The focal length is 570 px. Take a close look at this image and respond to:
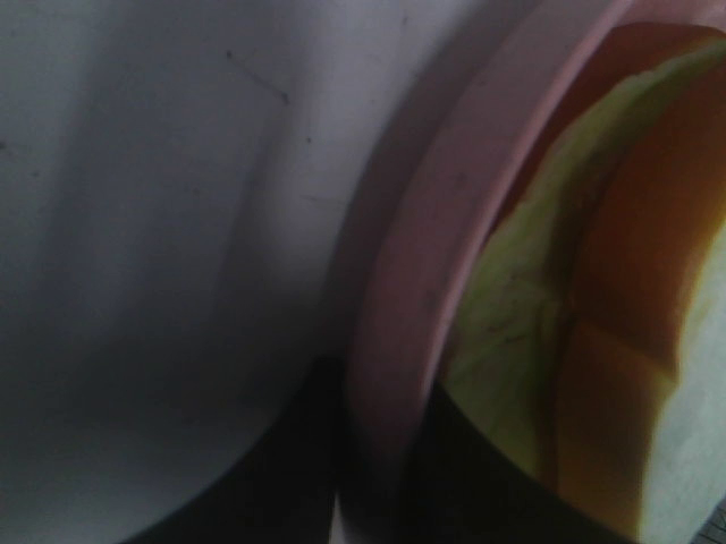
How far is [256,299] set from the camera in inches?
4.45

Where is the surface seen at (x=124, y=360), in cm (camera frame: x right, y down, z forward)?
(-4.2, 2.0, 10.1)

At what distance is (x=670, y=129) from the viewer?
9.9cm

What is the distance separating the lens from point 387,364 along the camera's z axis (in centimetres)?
8.7

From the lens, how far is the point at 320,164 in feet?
0.37

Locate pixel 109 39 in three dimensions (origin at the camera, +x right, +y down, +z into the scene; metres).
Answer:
(-0.037, -0.031, 0.085)

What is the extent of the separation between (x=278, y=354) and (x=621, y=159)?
0.251 ft

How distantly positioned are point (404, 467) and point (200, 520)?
37 mm

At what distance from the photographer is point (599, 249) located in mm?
100

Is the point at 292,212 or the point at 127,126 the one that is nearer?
the point at 127,126

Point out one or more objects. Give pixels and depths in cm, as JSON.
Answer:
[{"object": "plate", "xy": [419, 261], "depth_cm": 8.3}, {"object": "sandwich", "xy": [589, 285], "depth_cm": 10.3}]

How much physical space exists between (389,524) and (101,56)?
0.08 meters

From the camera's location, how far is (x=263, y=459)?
0.256 feet

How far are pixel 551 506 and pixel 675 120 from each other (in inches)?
2.76

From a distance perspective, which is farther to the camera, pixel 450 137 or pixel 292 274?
pixel 292 274

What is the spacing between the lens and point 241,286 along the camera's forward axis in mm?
110

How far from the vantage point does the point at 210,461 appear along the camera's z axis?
11.7cm
